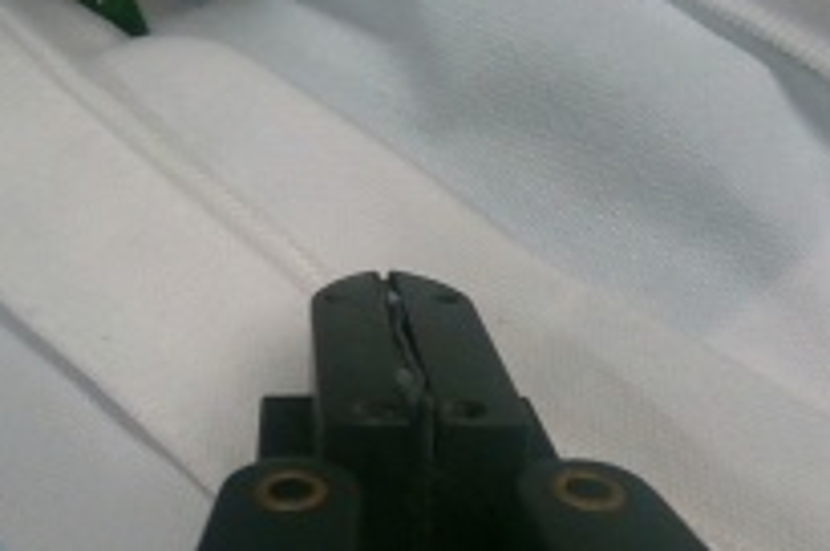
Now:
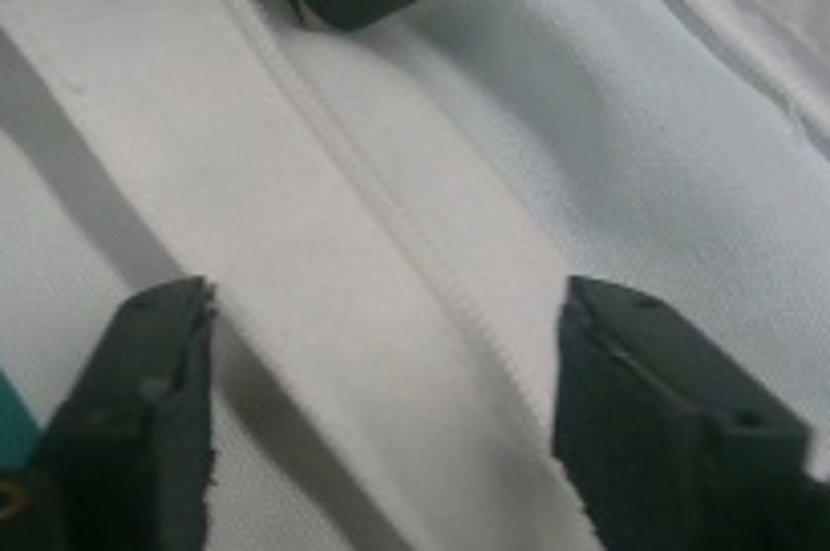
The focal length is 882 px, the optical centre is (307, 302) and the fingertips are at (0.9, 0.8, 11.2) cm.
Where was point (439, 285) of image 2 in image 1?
[264, 243]
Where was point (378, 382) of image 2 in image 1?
[203, 359]
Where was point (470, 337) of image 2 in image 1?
[302, 284]
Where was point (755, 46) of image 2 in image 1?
out of view
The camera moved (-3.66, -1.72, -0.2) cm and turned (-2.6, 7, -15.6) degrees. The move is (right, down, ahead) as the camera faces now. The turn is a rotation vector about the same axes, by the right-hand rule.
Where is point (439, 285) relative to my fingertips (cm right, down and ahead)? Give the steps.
Match in image 1: (264, 243)
Lens distortion: small
With the camera's turn undone = (264, 243) rotated by (2.6, -7, 15.6) degrees = (179, 178)
Shift in x = 179 - 439 = -260 px
Pixels from centre = 179 - 307 = -128 px
Depth = (focal length · move right - pixels from centre · move ahead) / shift = (882 · (-3.66) - (-128) · (-0.2)) / (-260) = (-3228.12 - 25.6) / (-260) = -3253.72 / (-260) = 12.5 cm
Right of the camera = (x - centre x) · depth / focal length = (439 - 307) · 12.5 / 882 = 1.9 cm
Down from the camera = (y - centre y) · depth / focal length = (285 - 302) · 12.5 / 882 = -0.2 cm
Offset = (right, down, depth) - fingertips = (1.9, -0.2, 12.5) - (0.9, 0.8, 11.2) = (1.0, -1.0, 1.3) cm
Is that point where the fingertips would close? no
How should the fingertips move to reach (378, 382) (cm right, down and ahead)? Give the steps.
Match in image 1: (203, 359)
Lens distortion: small
With the camera's turn undone = (203, 359) rotated by (2.6, -7, 15.6) degrees = (87, 275)
Shift in x = 87 - 378 = -291 px
Pixels from centre = 87 - 307 = -220 px
Depth = (focal length · move right - pixels from centre · move ahead) / shift = (882 · (-3.66) - (-220) · (-0.2)) / (-291) = (-3228.12 - 44) / (-291) = -3272.12 / (-291) = 11.2 cm
Right of the camera = (x - centre x) · depth / focal length = (378 - 307) · 11.2 / 882 = 0.9 cm
Down from the camera = (y - centre y) · depth / focal length = (382 - 302) · 11.2 / 882 = 1.0 cm
Offset = (right, down, depth) - fingertips = (0.9, 1.0, 11.2) - (0.9, 0.8, 11.2) = (0.0, 0.2, 0.0) cm
Is that point where the fingertips would close? yes
